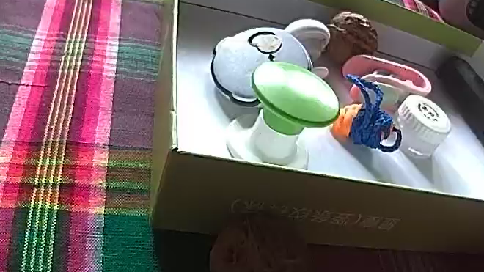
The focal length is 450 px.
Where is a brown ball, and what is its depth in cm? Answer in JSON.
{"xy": [259, 270], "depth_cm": 12.2}
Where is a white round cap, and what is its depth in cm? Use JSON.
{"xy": [423, 122], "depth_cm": 19.8}
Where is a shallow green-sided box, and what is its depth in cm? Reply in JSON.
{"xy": [431, 194], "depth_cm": 13.8}
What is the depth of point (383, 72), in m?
0.225
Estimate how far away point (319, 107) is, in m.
0.151
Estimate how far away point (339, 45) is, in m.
0.223
